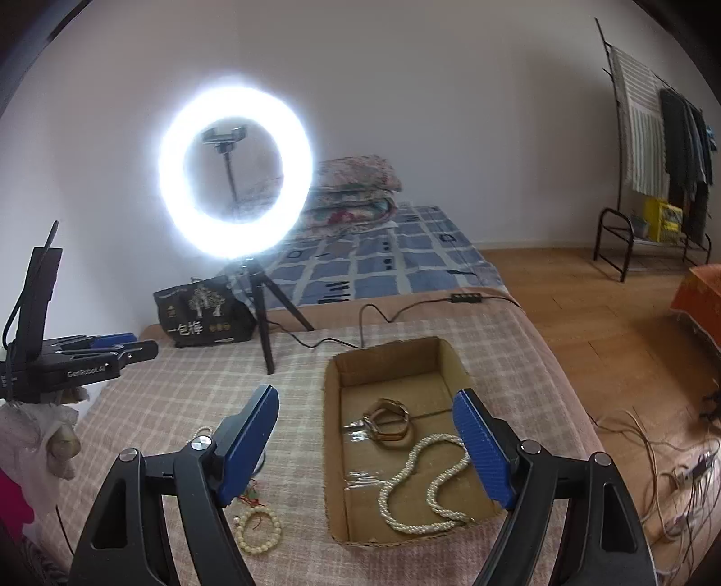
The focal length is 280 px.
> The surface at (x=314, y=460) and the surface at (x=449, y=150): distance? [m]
1.606 m
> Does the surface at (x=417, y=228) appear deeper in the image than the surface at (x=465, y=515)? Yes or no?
Yes
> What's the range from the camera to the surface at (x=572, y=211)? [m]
1.401 m
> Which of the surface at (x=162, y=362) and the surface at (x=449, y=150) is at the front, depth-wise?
The surface at (x=162, y=362)
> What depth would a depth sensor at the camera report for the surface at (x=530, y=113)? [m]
1.105 m
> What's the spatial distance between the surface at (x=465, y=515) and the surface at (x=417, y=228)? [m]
1.090 m
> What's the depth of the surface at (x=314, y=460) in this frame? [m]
0.309 m
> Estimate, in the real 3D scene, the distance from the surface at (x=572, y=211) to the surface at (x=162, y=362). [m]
2.241 m
